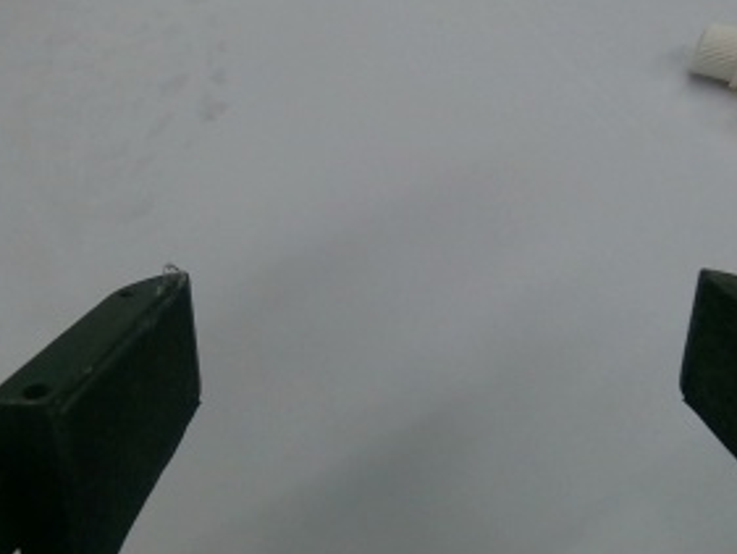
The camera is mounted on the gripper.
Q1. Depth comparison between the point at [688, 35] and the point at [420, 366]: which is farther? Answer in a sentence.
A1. Out of the point at [688, 35] and the point at [420, 366], the one further from the camera is the point at [688, 35].

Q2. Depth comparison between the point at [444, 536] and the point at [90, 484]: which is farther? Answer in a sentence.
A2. Out of the point at [444, 536] and the point at [90, 484], the one further from the camera is the point at [444, 536].

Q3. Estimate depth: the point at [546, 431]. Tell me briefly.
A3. The point at [546, 431] is at a depth of 14.4 cm.

